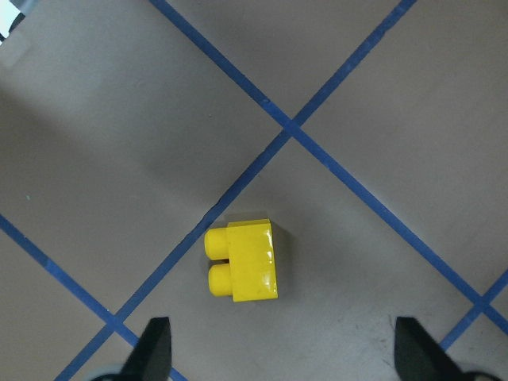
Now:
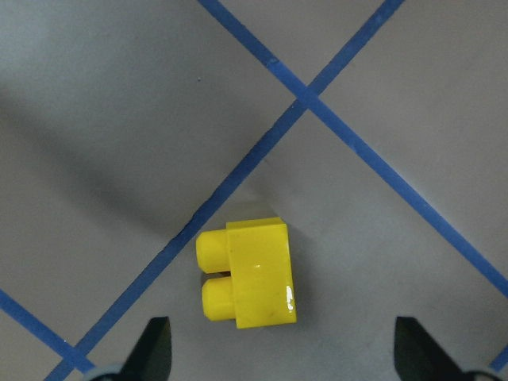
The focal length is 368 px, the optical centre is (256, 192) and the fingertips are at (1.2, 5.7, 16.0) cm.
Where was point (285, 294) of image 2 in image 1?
[269, 278]
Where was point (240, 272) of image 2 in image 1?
[236, 260]
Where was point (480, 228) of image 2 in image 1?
[431, 229]
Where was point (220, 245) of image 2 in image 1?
[222, 239]
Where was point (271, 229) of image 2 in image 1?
[260, 228]
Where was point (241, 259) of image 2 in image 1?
[237, 250]
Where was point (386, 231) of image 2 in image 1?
[354, 230]
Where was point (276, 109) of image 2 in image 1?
[267, 137]
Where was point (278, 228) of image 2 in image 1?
[265, 227]
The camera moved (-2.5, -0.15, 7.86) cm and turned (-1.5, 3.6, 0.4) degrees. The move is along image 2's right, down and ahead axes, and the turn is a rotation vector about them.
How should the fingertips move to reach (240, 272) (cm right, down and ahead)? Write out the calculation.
Match in image 1: (236, 260)
Lens distortion: small
With the camera's turn undone = (236, 260) rotated by (1.5, -3.6, -0.4) degrees = (213, 251)
Disparity in x = 213 - 240 = -27 px
Pixels from centre = 213 - 256 = -43 px
Depth = (focal length * move right - pixels from centre * move ahead) / disparity = (368 * (-2.5) - (-43) * 7.86) / (-27) = (-920 - (-337.98)) / (-27) = -582.02 / (-27) = 21.6 cm
Right of the camera = (x - centre x) * depth / focal length = (240 - 256) * 21.6 / 368 = -0.9 cm
Down from the camera = (y - centre y) * depth / focal length = (272 - 192) * 21.6 / 368 = 4.7 cm
Offset = (right, down, depth) - fingertips = (-0.9, 4.7, 21.6) - (1.2, 5.7, 16.0) = (-2.1, -1.0, 5.6) cm
Between the fingers? no
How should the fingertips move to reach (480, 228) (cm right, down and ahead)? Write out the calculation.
Match in image 1: (431, 229)
Lens distortion: small
With the camera's turn undone = (431, 229) rotated by (1.5, -3.6, -0.4) degrees = (403, 217)
Disparity in x = 403 - 480 = -77 px
Pixels from centre = 403 - 256 = 147 px
Depth = (focal length * move right - pixels from centre * move ahead) / disparity = (368 * (-2.5) - 147 * 7.86) / (-77) = (-920 - 1155.42) / (-77) = -2075.42 / (-77) = 27.0 cm
Right of the camera = (x - centre x) * depth / focal length = (480 - 256) * 27.0 / 368 = 16.4 cm
Down from the camera = (y - centre y) * depth / focal length = (228 - 192) * 27.0 / 368 = 2.6 cm
Offset = (right, down, depth) - fingertips = (16.4, 2.6, 27.0) - (1.2, 5.7, 16.0) = (15.2, -3.1, 11.0) cm
Between the fingers? no
